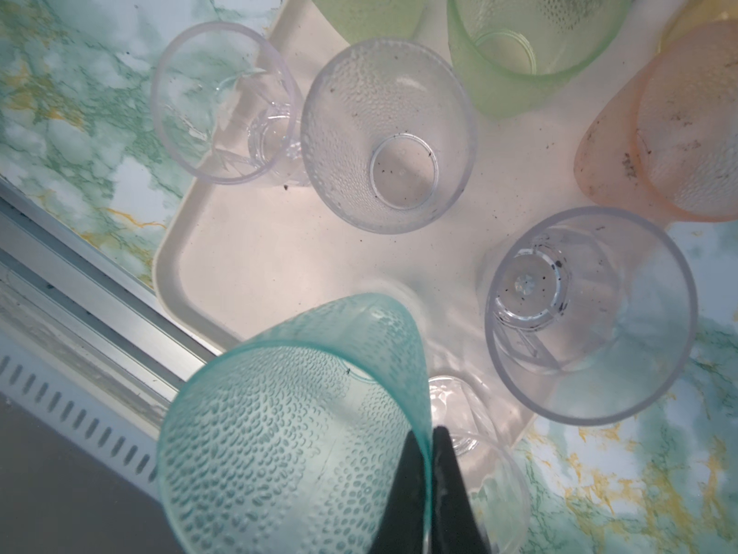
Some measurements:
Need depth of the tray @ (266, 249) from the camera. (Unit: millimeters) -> 229 millimeters
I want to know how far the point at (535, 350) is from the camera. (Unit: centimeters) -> 20.0 centimeters
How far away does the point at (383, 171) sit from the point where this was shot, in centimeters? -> 20.6 centimeters
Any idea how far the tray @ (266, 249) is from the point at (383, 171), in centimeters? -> 9.5 centimeters
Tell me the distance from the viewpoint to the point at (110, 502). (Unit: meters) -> 0.279 meters
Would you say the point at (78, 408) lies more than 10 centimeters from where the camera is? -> yes
